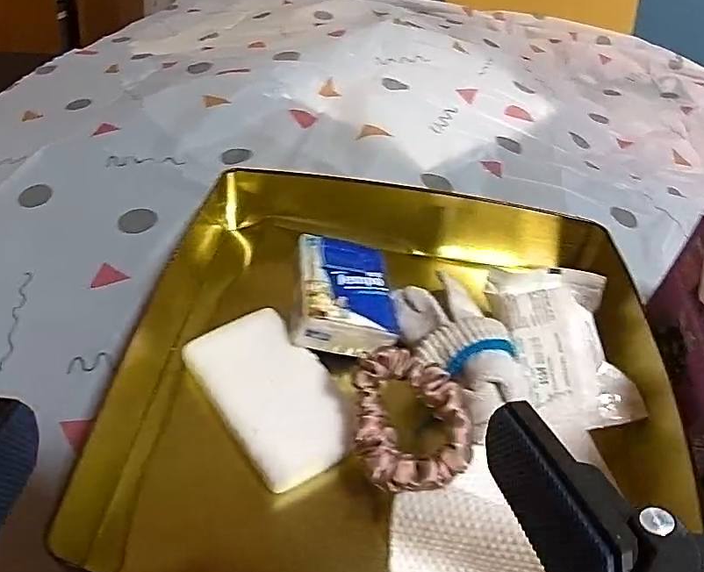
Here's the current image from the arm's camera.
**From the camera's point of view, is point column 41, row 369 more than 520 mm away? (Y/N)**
N

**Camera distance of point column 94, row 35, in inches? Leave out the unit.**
45.9

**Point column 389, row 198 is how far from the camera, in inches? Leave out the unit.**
14.5

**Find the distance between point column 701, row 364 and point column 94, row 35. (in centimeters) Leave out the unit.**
142.9

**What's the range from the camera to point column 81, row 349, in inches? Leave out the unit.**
11.4

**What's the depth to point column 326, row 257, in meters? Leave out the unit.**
0.315

